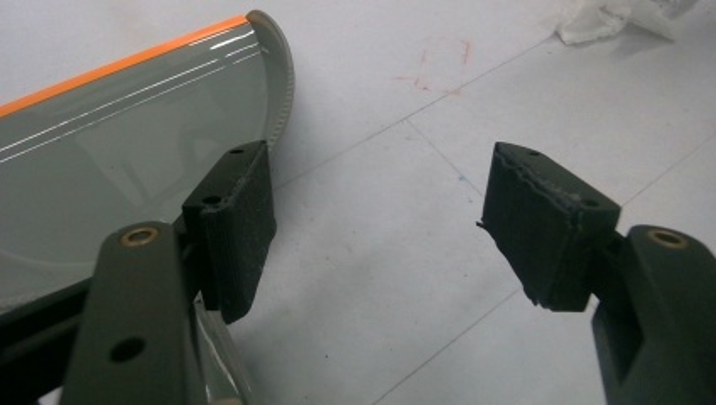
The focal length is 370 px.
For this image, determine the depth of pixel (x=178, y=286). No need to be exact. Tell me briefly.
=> Measured from the camera, pixel (x=178, y=286) is 6 cm away.
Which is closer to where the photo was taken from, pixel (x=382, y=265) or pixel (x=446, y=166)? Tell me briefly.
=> In the comparison between pixel (x=382, y=265) and pixel (x=446, y=166), the closer to the camera is pixel (x=382, y=265).
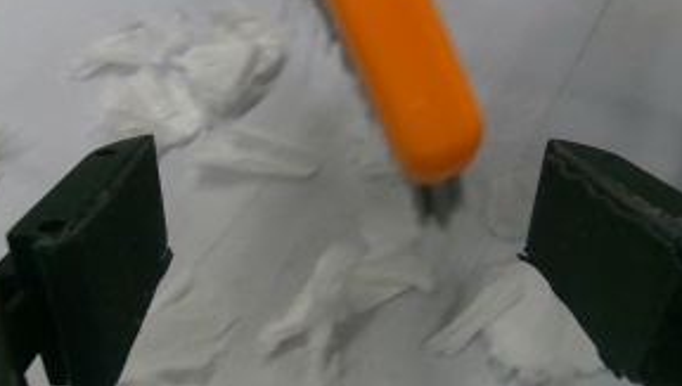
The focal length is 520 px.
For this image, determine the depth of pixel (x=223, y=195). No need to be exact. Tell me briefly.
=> Measured from the camera, pixel (x=223, y=195) is 23 cm away.
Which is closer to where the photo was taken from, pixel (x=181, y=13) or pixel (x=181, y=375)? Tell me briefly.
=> In the comparison between pixel (x=181, y=13) and pixel (x=181, y=375), the closer to the camera is pixel (x=181, y=375).
